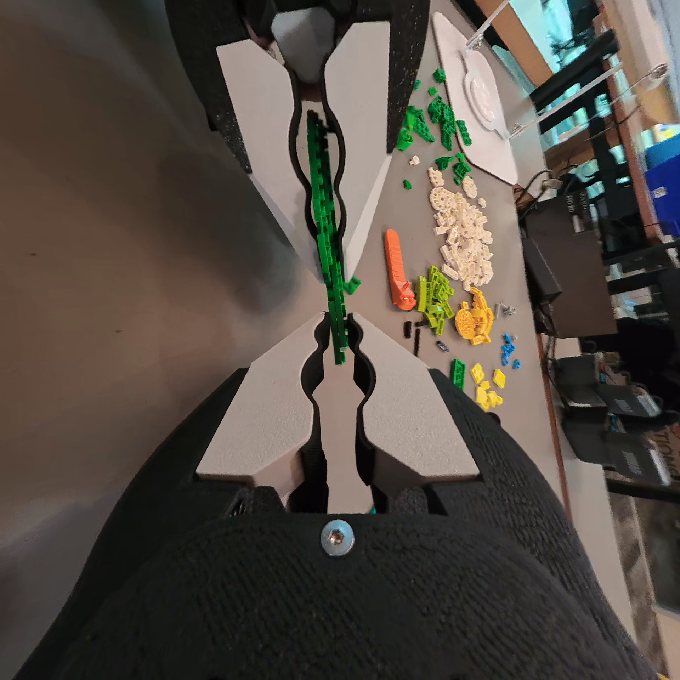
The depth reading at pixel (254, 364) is 98 mm.
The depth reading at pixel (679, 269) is 1159 mm.
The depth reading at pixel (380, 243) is 252 mm.
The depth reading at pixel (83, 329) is 127 mm.
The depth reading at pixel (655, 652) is 2452 mm.
